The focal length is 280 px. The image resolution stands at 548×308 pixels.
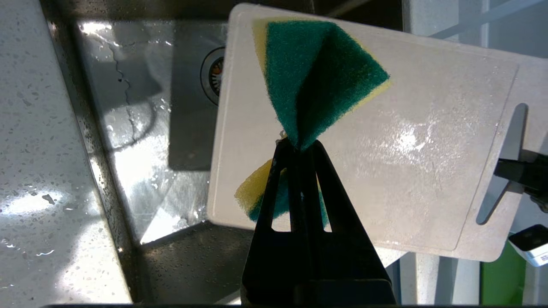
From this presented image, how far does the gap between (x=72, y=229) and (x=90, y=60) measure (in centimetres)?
27.2

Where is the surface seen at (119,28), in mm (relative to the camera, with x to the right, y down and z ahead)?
(-231, -194, 411)

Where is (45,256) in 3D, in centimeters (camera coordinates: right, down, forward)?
(-19.4, 8.3, 23.3)

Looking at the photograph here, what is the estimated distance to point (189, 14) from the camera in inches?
17.55

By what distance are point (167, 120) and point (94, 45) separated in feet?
0.477

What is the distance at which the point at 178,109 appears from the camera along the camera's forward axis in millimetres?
471

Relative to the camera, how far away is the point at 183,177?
0.487 meters

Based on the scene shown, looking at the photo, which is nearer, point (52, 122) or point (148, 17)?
point (52, 122)

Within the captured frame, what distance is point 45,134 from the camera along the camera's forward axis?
0.737ft

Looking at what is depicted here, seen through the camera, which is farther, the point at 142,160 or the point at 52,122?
the point at 142,160

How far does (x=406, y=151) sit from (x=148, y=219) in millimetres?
403

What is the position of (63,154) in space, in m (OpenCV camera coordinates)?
(-0.178, -0.003, 0.232)

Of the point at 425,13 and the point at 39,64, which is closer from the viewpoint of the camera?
the point at 39,64

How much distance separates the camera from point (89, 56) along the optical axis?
0.397m

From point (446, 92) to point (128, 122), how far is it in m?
0.427

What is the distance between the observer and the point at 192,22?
18.34 inches

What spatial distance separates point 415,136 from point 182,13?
39.2 cm

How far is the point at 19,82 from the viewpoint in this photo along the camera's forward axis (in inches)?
8.41

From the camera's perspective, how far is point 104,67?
1.336 ft

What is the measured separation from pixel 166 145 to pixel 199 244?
176mm

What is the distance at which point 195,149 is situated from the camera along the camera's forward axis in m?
0.494
